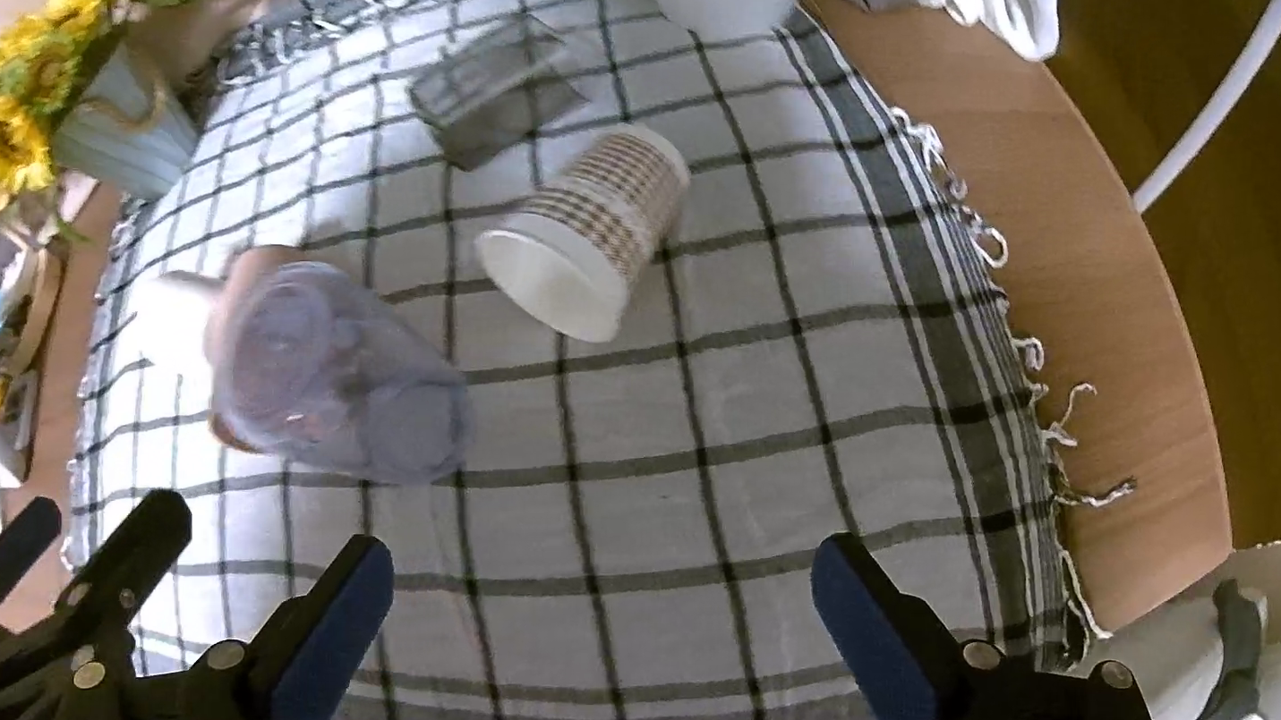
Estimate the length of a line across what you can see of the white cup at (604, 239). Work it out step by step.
Actual size ≈ 10.7 cm
Edge pixels: (521, 307), (689, 171)
Size in pixels = √((689 − 521)² + (307 − 171)²) = 216 px
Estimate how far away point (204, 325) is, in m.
0.265
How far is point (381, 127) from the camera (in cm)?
35.0
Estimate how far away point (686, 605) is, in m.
0.223
